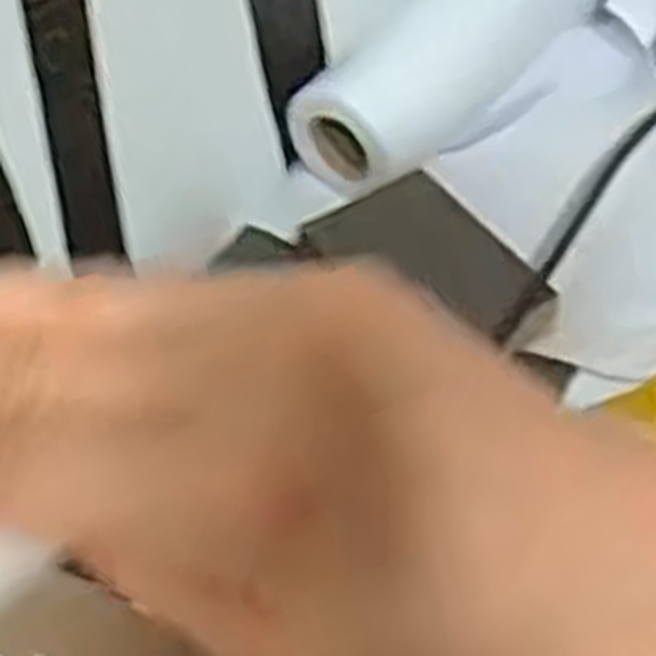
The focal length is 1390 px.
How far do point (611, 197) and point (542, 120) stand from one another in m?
0.11

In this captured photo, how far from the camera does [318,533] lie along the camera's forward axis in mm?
222

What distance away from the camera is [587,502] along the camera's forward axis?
248mm

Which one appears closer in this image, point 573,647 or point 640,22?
point 573,647

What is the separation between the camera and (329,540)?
224 millimetres

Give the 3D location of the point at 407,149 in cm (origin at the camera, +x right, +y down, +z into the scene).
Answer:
(3.7, -7.9, 64.1)

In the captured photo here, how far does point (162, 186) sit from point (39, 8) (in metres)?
0.12

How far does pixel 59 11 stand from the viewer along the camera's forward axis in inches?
20.86

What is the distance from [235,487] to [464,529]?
0.04 m

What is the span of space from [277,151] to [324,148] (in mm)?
34

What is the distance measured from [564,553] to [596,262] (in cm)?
39.5

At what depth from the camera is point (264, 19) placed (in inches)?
25.20

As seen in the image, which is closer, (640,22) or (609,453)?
(609,453)

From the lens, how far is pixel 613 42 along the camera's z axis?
71.9 centimetres

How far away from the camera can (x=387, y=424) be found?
230 millimetres

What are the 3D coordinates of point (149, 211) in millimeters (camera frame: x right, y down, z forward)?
(-77, -49, 624)

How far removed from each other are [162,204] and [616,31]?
0.26 metres

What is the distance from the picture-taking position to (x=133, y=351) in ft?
0.80

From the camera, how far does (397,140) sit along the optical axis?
0.64m

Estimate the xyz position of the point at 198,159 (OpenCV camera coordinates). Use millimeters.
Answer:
(-57, -74, 636)
